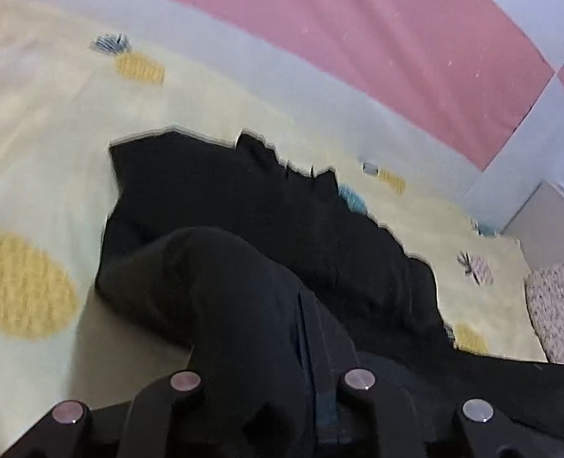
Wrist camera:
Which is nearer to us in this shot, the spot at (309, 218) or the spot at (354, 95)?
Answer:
The spot at (309, 218)
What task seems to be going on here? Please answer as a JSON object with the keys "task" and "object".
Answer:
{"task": "handling or folding clothing", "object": "black garment"}
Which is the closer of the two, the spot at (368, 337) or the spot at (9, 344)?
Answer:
The spot at (9, 344)
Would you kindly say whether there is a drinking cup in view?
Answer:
No, there isn't one.
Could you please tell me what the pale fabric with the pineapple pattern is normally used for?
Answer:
Covering a bed
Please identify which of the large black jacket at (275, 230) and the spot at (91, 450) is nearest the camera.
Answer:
The spot at (91, 450)
